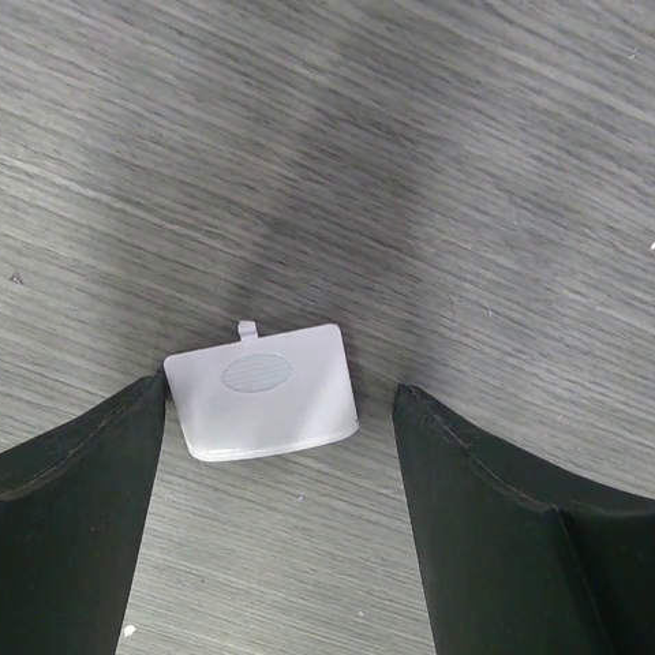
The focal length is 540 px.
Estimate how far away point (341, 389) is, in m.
0.144
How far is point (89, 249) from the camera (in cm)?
13.7
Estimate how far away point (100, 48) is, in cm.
12.0
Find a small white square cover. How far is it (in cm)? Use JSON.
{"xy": [253, 396], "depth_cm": 14.4}
